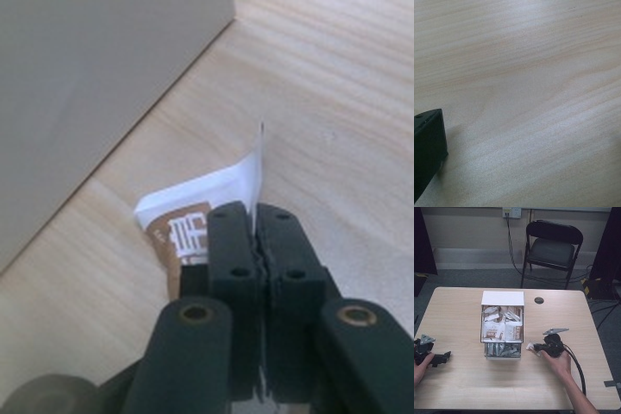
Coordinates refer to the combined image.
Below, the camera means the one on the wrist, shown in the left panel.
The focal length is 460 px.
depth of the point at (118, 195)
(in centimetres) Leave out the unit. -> 13.7
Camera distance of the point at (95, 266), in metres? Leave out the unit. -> 0.128
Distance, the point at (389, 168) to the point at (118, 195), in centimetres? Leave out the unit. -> 7.8
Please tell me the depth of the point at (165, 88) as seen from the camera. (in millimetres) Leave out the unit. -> 148
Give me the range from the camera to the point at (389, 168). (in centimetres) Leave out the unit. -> 12.2
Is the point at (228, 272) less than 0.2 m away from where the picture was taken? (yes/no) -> yes
